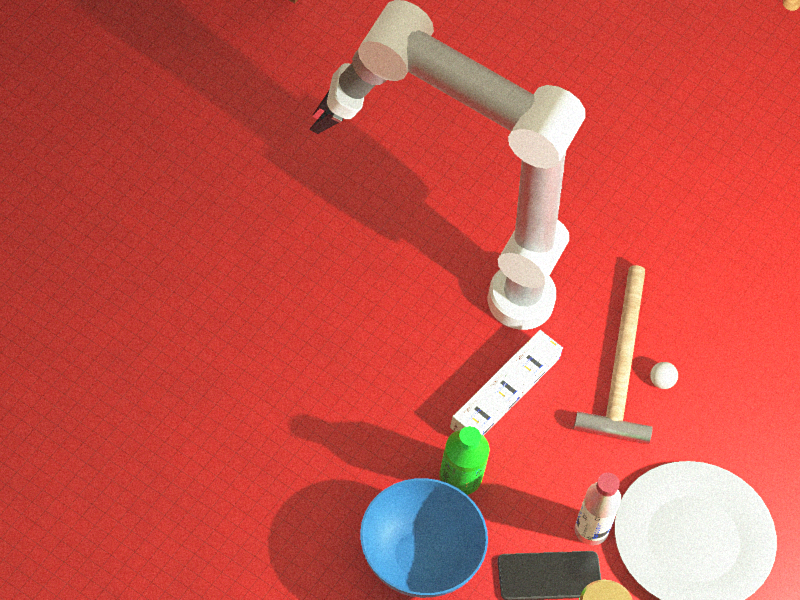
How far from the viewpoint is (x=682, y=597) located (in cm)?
322.5

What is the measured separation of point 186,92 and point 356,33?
29.3 centimetres

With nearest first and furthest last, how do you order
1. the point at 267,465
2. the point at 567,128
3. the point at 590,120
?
the point at 567,128, the point at 267,465, the point at 590,120

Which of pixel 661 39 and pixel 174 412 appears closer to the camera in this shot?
pixel 174 412

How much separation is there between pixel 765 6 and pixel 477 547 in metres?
1.112

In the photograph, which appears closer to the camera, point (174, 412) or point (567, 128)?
point (567, 128)

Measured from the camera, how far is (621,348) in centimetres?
341.0

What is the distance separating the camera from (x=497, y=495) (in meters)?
3.298

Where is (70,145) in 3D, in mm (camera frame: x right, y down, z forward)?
(-500, -234, 3539)

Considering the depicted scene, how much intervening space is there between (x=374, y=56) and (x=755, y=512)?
33.06 inches

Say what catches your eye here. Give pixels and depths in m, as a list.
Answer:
- plate (695, 533): 3.289 m
- bottle (598, 510): 3.180 m

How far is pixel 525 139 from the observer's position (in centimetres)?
306.5

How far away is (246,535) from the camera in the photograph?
323.4cm

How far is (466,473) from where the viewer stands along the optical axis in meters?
3.233

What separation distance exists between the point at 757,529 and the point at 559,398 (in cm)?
34.1

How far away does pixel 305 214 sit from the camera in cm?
351.1

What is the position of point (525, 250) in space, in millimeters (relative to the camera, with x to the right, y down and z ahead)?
(177, -70, 3291)

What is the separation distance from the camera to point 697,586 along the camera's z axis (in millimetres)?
3245
